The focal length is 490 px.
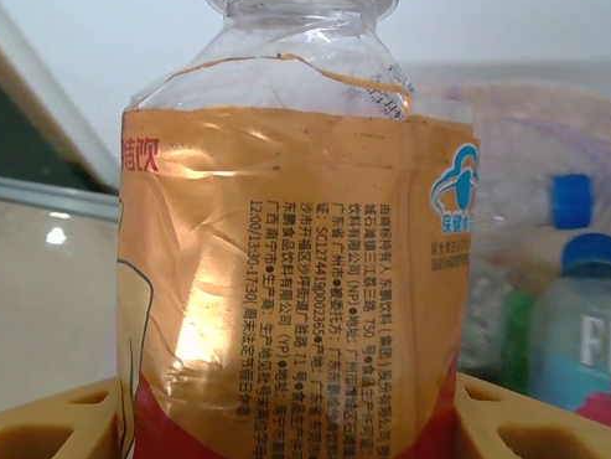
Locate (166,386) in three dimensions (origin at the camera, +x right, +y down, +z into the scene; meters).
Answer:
(-0.017, 0.020, 0.061)

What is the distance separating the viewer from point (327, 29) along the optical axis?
0.242ft

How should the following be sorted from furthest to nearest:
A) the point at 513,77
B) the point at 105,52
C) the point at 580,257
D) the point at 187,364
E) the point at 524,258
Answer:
1. the point at 105,52
2. the point at 513,77
3. the point at 524,258
4. the point at 580,257
5. the point at 187,364

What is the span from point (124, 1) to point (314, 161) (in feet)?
1.745

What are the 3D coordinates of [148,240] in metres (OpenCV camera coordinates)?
(-0.020, 0.001, 0.062)

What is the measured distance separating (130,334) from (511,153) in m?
0.264

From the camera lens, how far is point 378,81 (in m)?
0.067

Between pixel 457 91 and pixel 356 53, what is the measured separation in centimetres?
21.9

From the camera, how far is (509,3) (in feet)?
1.208

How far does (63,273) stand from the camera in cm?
66.7

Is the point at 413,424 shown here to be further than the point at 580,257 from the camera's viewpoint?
No

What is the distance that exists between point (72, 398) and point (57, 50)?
25.41 inches

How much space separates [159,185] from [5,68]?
0.758 meters

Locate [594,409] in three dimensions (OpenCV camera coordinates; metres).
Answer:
(0.110, 0.069, 0.193)

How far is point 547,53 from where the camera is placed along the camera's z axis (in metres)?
0.391

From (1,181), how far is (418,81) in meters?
0.751

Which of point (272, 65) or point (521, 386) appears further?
point (521, 386)

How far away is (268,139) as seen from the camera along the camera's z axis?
2.25 inches

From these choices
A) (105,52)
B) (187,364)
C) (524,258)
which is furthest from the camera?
(105,52)

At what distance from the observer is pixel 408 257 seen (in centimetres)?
6.2

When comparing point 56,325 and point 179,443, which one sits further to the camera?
point 56,325

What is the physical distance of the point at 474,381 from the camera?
0.087m

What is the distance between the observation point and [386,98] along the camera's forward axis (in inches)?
2.56
